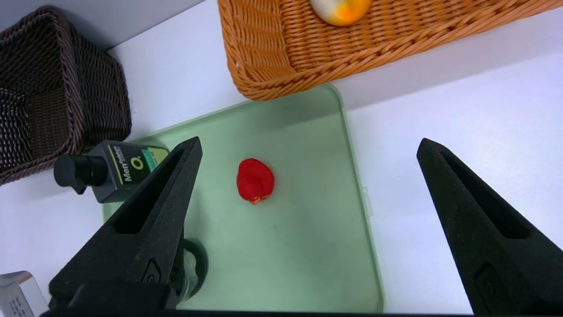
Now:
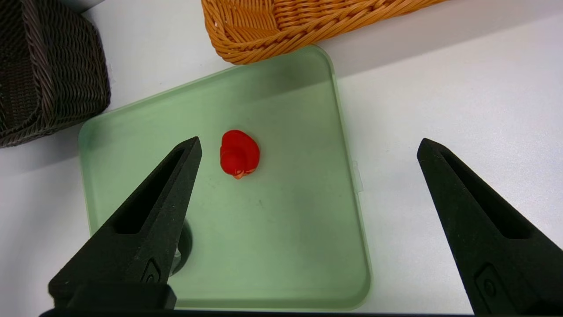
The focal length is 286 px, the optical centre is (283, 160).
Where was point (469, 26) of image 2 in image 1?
[465, 65]
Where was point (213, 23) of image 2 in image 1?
[235, 63]
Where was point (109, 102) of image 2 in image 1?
[130, 131]
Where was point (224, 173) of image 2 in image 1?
[241, 199]
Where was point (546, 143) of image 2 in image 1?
[542, 170]
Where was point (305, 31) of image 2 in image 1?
[319, 72]
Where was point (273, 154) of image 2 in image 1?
[287, 181]
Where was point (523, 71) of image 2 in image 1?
[516, 104]
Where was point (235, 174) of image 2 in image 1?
[252, 200]
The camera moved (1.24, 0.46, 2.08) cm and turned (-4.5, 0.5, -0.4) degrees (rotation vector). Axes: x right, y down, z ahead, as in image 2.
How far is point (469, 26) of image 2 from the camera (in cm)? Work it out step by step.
Match in image 1: (465, 65)
Lens distortion: small
Without the rotation = (465, 65) rotated by (4.5, -0.5, 0.4) degrees = (468, 41)
Disparity in y = 41 − 26 = 15 px
Pixels from centre = 41 − 160 = -119 px
Depth = (focal length × move down − pixels from centre × move ahead) / disparity = (286 × 0.46 − (-119) × 2.08) / 15 = (131.56 − (-247.52)) / 15 = 379.08 / 15 = 25.3 cm
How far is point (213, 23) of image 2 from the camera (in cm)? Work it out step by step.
Match in image 1: (235, 63)
Lens distortion: small
Without the rotation = (235, 63) rotated by (4.5, -0.5, 0.4) degrees = (232, 37)
Disparity in x = 232 − 213 = 19 px
Pixels from centre = 232 − 283 = -51 px
Depth = (focal length × move right − pixels from centre × move ahead) / disparity = (286 × 1.24 − (-51) × 2.08) / 19 = (354.64 − (-106.08)) / 19 = 460.72 / 19 = 24.2 cm
